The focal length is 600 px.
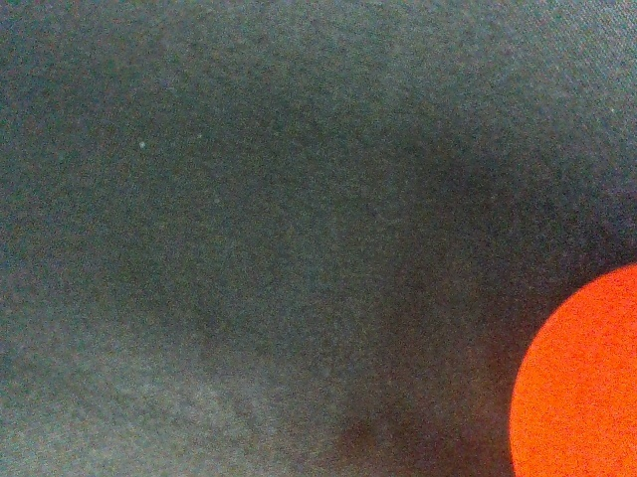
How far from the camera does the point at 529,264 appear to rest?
117 millimetres

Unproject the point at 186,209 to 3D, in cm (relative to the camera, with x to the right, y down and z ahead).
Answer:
(-2.6, -0.6, 11.8)

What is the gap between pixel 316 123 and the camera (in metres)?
0.118

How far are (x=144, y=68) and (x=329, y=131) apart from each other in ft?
0.125

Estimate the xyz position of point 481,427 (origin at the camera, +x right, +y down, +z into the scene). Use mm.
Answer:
(31, 36, 117)

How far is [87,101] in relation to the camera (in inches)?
4.68

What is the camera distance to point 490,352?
11.7cm

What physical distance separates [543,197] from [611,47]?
0.031 metres

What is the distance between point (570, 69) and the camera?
11.7cm

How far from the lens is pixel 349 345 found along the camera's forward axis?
0.385ft

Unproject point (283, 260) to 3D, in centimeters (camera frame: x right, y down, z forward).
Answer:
(-0.7, 0.4, 11.8)

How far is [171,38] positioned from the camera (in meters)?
0.118

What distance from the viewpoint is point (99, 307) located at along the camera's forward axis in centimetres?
11.9

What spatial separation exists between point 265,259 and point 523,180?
0.171 ft

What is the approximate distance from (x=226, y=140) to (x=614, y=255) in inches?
3.06

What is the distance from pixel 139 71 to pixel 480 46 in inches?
2.60

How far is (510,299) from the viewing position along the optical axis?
0.117 metres

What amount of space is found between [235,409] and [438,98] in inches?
2.84
